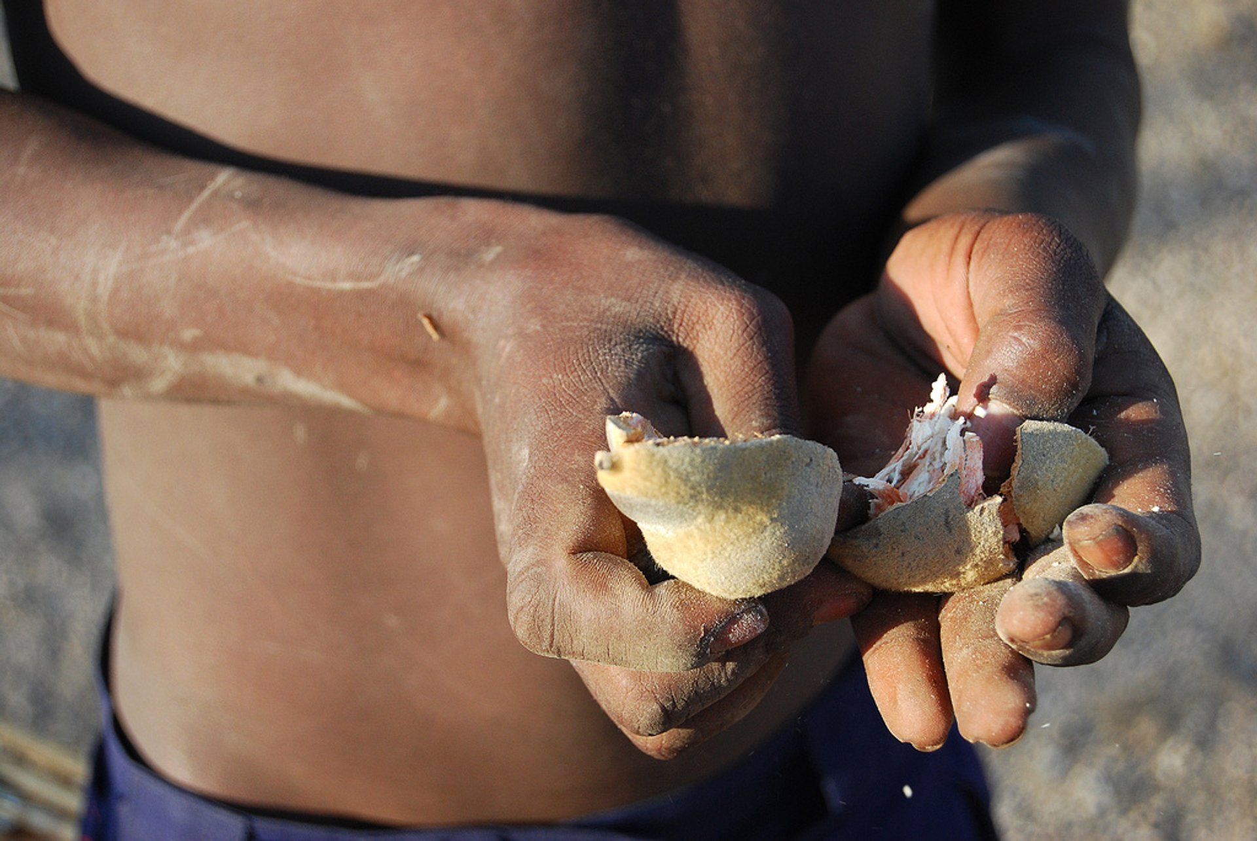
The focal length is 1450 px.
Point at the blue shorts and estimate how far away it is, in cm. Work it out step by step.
Pixel: (724, 807)
Endpoints: (90, 813), (982, 782)
Size in the image = sqrt((982 - 90)^2 + (813 - 782)^2) = 893 px
Real size ≈ 25.0 cm
Depth = focal length * real size / size in the image = 1450 * 25.0 / 893 = 40.6 cm
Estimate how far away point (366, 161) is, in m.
0.361
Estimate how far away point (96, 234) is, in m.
0.352
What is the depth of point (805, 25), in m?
0.375
